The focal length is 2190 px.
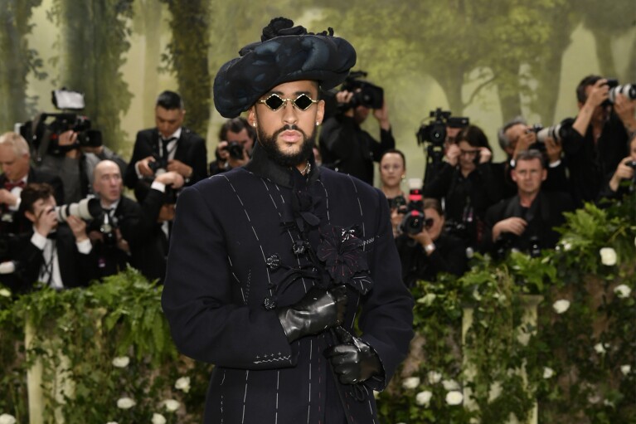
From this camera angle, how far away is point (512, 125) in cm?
1714

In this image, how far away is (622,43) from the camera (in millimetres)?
24672

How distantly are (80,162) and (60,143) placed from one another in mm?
348

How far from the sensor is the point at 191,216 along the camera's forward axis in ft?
19.4

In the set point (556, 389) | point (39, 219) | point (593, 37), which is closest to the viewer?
point (556, 389)

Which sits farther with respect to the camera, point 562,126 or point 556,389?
point 562,126

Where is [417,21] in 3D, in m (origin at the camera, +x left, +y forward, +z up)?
(-1.17, 25.83, 2.24)

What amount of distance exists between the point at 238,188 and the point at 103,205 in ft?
28.4

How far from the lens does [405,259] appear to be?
518 inches

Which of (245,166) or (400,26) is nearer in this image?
(245,166)

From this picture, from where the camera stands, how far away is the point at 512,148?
16.7m

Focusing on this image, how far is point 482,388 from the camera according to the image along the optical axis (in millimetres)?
11227

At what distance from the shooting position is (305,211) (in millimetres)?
5957

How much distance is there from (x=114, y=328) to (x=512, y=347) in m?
2.12

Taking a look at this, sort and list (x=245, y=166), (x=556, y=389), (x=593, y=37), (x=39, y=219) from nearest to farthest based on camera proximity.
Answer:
(x=245, y=166)
(x=556, y=389)
(x=39, y=219)
(x=593, y=37)

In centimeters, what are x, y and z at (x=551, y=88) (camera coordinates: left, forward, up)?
(-271, 2533, 143)

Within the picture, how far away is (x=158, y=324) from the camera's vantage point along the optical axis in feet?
37.2

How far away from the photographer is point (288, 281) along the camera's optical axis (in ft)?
18.8

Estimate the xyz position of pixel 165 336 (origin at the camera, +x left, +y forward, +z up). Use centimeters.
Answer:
(79, 1138, -65)

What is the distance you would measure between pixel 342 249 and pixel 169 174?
351 inches

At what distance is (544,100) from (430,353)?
1428 centimetres

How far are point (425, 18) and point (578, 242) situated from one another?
569 inches

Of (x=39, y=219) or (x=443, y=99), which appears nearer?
(x=39, y=219)
